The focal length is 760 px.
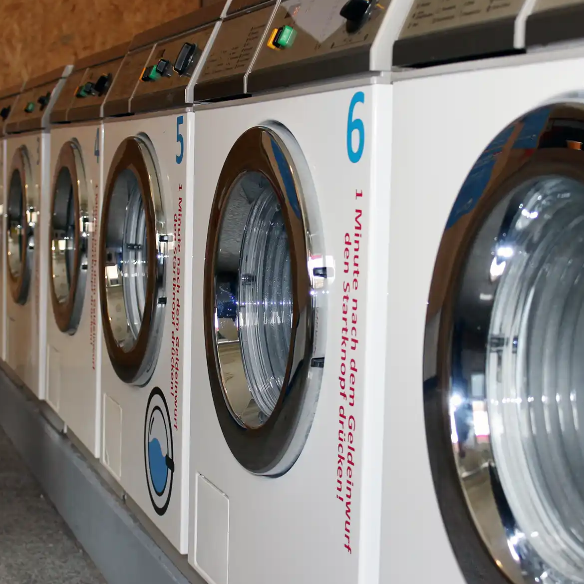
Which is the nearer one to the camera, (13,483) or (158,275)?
(158,275)

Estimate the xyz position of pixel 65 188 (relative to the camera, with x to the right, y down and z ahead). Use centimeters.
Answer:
(-69, -31, 232)

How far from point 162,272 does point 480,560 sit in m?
0.94

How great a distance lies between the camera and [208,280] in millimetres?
1349

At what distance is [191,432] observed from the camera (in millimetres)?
1451

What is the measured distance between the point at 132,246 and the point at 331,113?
1010mm

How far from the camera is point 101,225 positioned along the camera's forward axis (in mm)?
1867

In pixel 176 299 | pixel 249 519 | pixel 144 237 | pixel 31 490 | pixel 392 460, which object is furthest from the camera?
pixel 31 490

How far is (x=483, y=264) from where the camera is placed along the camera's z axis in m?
0.78

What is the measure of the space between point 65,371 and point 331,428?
1.45 m

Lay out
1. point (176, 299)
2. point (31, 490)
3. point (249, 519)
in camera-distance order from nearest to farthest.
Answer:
point (249, 519), point (176, 299), point (31, 490)

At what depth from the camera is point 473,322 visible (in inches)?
31.2

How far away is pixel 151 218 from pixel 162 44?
17.8 inches

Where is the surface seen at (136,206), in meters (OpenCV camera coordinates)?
(-0.38, -0.21, 1.86)

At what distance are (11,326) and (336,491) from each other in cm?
221

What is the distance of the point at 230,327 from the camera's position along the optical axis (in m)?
1.34

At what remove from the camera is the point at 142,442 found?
5.53 feet

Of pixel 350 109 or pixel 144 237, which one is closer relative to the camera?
pixel 350 109

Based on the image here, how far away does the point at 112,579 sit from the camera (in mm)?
1830

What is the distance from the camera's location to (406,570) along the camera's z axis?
2.91 ft

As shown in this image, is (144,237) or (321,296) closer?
(321,296)

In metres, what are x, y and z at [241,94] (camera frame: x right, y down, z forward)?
(-0.08, -0.32, 1.25)

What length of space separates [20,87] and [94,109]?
1.25 meters
